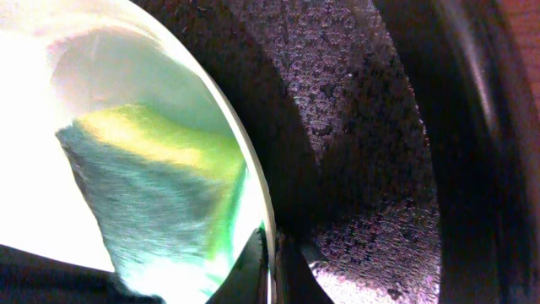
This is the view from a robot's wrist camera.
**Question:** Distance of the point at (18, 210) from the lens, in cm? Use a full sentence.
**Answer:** The range from the camera to the point at (18, 210) is 16.3 centimeters.

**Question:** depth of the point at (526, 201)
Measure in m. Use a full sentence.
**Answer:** The distance from the camera to the point at (526, 201) is 0.069 meters.

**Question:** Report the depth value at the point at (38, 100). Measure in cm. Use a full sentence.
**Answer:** From the lens, the point at (38, 100) is about 14.1 centimeters away.

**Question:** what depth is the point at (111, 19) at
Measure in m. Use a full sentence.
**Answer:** The point at (111, 19) appears at a camera distance of 0.107 meters.

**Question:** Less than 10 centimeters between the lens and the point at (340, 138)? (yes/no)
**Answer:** Yes

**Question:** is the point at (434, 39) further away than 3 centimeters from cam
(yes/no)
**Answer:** Yes

